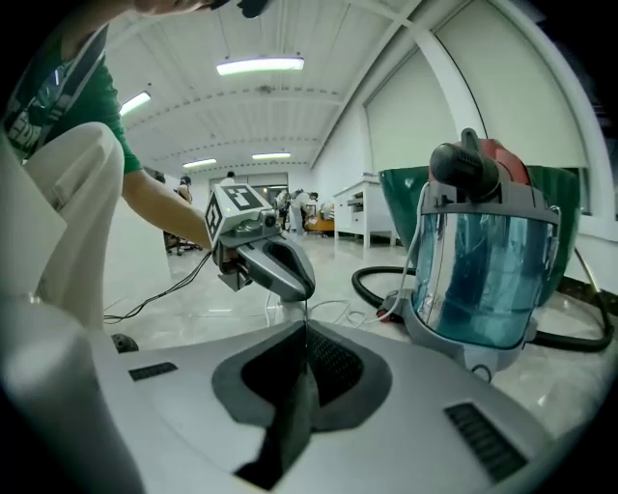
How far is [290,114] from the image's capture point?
8.687 feet

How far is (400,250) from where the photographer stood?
1388 millimetres

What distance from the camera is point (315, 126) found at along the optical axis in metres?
3.200

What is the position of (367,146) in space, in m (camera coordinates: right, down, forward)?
(1.013, -1.759, 2.075)

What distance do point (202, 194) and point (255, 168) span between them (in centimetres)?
237.2

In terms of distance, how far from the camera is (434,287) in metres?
0.228

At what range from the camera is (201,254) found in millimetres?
1625

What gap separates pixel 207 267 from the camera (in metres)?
1.017

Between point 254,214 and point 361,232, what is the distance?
162.0cm

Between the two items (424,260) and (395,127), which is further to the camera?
(395,127)

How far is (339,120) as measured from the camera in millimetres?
2730

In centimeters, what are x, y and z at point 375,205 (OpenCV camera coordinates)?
(76.4, -50.5, 153.2)

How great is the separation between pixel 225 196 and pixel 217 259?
91 millimetres

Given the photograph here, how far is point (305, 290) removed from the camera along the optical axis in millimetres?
165

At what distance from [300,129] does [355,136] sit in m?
1.936

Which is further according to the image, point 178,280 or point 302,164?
point 302,164

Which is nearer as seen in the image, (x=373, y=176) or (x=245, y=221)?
(x=245, y=221)

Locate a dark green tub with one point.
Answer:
(569, 212)
